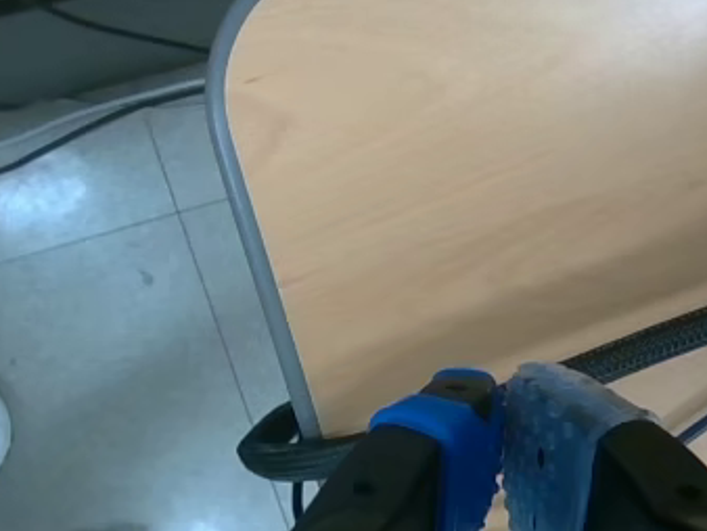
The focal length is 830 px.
Between point <76, 170> and point <691, 40>, the one closer to the camera is point <691, 40>.
The distance from the camera to point <662, 348> comes out to 0.295 m.
Point <210, 377> appears at a camera distance of 1.127 m.
